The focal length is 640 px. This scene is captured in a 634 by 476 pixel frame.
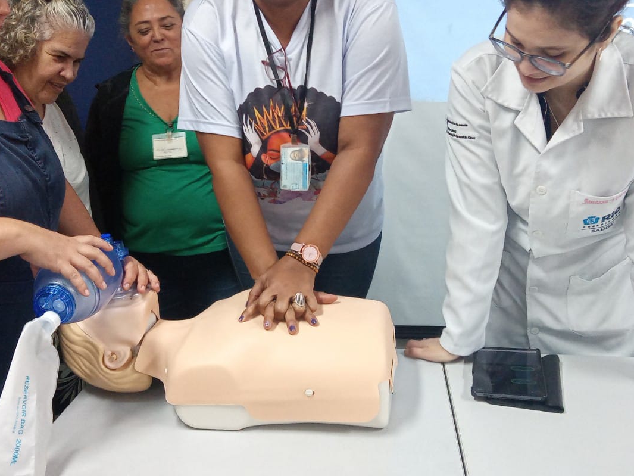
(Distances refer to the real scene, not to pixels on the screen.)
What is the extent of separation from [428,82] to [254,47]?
1.30 metres

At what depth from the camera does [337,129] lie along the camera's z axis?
1.45 metres

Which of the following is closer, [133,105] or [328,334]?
[328,334]

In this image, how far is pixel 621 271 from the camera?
4.87 feet

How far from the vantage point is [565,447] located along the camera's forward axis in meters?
1.11

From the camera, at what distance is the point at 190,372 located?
3.60 feet

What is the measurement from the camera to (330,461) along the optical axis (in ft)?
3.46

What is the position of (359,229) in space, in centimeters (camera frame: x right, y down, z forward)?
(10, -2, 162)

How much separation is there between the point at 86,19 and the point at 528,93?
120 cm

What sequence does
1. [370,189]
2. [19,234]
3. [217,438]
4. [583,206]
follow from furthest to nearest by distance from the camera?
[370,189] → [583,206] → [217,438] → [19,234]

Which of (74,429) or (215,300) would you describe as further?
(215,300)

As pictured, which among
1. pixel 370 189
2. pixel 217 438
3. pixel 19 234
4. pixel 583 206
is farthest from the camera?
pixel 370 189

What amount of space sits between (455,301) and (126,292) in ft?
2.19

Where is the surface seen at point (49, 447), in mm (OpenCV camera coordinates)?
(-449, 350, 1068)

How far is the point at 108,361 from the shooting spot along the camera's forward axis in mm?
1181

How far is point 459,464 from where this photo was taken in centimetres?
106

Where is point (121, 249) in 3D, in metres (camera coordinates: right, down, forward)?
(-0.38, 0.02, 1.22)

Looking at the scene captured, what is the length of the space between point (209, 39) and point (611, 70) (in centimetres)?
82

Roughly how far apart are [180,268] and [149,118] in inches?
18.5

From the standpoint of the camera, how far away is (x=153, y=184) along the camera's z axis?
6.30ft

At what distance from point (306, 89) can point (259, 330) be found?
58 centimetres

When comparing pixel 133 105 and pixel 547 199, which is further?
pixel 133 105

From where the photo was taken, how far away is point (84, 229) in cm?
139
